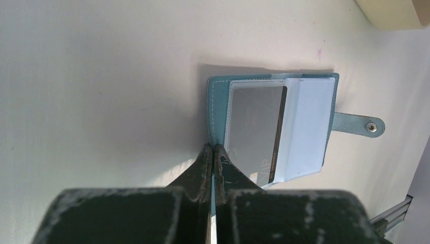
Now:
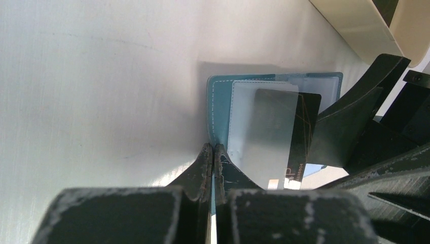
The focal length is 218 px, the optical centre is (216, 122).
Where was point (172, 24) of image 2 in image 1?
out of view
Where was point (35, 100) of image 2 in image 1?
[55, 42]
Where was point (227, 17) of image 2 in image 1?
out of view
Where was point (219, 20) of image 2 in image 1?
out of view
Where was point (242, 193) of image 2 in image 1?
on the gripper
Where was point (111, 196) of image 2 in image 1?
on the gripper
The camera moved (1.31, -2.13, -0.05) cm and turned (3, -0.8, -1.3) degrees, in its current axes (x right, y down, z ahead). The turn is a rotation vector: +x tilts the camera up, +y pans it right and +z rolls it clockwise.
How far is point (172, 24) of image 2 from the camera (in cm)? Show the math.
Match in image 1: out of view, so can't triangulate
Estimated depth ≈ 12.1 cm
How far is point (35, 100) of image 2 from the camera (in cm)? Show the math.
Match in image 1: (55, 42)
Lens distortion: small
With the camera's turn undone = (55, 42) rotated by (-3, 0.8, 1.3) degrees = (64, 52)
Shift in y = 52 - 100 = -48 px
Pixels from centre = 52 - 122 = -70 px
Depth = (focal length × move down - pixels from centre × move ahead) / shift = (218 × (-2.13) - (-70) × (-0.05)) / (-48) = (-464.34 - 3.5) / (-48) = -467.84 / (-48) = 9.7 cm
